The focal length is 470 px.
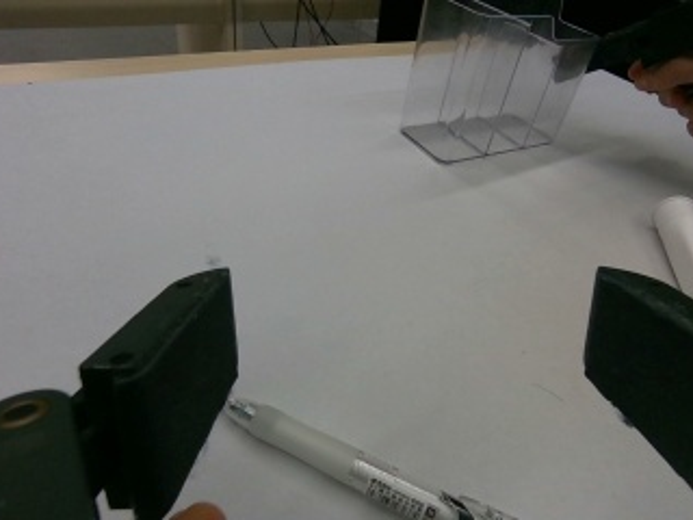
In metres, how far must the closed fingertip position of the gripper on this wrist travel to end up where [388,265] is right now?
0.14

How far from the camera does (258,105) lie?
376 mm

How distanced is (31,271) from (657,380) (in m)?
0.24

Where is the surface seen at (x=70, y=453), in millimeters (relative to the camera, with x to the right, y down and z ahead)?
(-31, 22, 55)

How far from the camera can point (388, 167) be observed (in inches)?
12.84

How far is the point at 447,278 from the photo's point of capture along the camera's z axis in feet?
0.81

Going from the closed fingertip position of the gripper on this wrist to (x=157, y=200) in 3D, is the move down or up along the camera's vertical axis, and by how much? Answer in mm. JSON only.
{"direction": "up", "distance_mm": 41}

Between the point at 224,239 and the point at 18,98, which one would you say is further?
the point at 18,98

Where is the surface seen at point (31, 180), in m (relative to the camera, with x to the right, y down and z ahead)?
(-0.173, -0.044, 0.268)

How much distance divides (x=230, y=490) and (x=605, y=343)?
124 millimetres

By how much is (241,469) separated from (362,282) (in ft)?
0.35

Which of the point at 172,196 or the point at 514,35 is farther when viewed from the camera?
the point at 514,35

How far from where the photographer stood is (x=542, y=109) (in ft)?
1.17

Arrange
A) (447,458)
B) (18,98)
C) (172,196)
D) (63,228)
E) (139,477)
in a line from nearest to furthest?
(139,477)
(447,458)
(63,228)
(172,196)
(18,98)

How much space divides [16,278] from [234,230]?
0.10 metres

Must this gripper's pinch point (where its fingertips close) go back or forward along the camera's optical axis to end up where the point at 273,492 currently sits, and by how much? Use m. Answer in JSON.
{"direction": "forward", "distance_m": 0.042}

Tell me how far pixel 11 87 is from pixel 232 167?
18.4 cm

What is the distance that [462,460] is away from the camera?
6.69 inches

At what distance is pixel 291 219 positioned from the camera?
0.879 feet

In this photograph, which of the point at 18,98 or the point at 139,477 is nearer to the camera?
the point at 139,477

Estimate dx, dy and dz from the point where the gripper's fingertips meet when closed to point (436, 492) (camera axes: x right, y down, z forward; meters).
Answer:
(0.014, 0.070, 0.041)

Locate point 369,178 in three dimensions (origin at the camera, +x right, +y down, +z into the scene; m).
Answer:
(0.015, -0.054, 0.312)

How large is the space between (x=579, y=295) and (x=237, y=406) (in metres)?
0.18

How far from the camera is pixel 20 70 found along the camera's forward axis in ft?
1.38

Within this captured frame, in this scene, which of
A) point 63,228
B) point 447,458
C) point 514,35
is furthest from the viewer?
point 514,35

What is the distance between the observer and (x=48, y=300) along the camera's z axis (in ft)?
0.68

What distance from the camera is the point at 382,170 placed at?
0.32 meters
